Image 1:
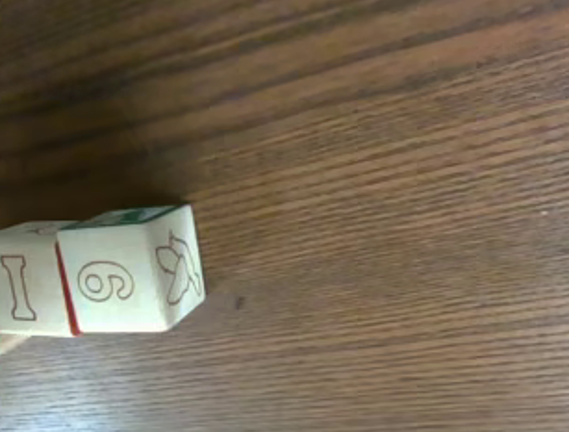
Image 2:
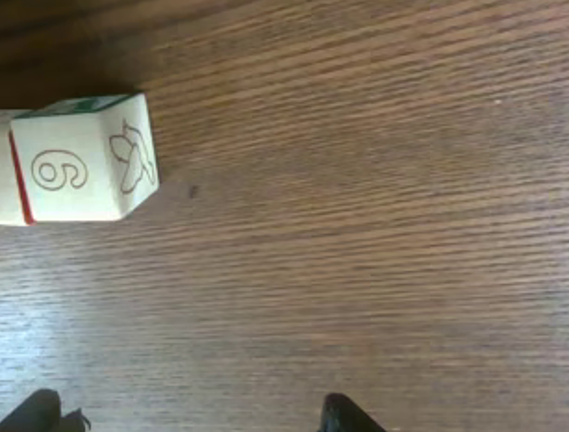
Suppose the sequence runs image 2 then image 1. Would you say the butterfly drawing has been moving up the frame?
No
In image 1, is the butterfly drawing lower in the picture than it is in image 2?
Yes
